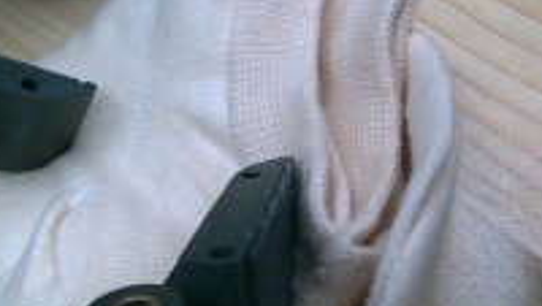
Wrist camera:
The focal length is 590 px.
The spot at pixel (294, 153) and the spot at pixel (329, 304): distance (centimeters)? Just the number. 2.5
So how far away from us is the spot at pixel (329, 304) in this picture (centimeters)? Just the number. 8.8
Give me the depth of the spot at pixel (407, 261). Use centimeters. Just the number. 8.4
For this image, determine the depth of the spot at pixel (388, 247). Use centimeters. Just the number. 8.6
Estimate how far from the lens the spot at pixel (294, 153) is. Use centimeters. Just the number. 9.7
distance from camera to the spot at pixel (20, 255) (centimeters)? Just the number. 10.3
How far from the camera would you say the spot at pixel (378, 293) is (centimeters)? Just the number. 8.4
